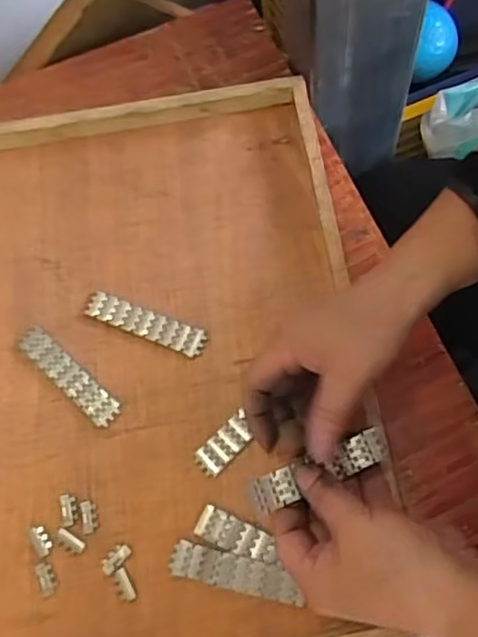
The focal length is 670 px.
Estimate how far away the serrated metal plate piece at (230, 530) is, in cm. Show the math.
Edges: (196, 522), (278, 558)
Real span ~ 5.7 cm
Span in the image = sqrt((278 - 196)**2 + (558 - 522)**2) = 90 px
Distance from the camera = focal length * real span / span in the image = 670 * 5.7 / 90 = 42.4 cm
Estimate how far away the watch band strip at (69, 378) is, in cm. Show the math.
Edges: (23, 333), (114, 420)
Real span ~ 8.7 cm
Span in the image = sqrt((114 - 23)**2 + (420 - 333)**2) = 126 px
Distance from the camera = focal length * real span / span in the image = 670 * 8.7 / 126 = 46.3 cm
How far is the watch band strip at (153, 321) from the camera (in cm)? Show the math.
Edges: (87, 300), (206, 347)
Real span ~ 9.1 cm
Span in the image = sqrt((206 - 87)**2 + (347 - 300)**2) = 128 px
Distance from the camera = focal length * real span / span in the image = 670 * 9.1 / 128 = 47.6 cm
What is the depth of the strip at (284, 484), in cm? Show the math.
Edges: (254, 501), (385, 442)
Real span ~ 8.3 cm
Span in the image = sqrt((385 - 254)**2 + (501 - 442)**2) = 144 px
Distance from the camera = focal length * real span / span in the image = 670 * 8.3 / 144 = 38.6 cm
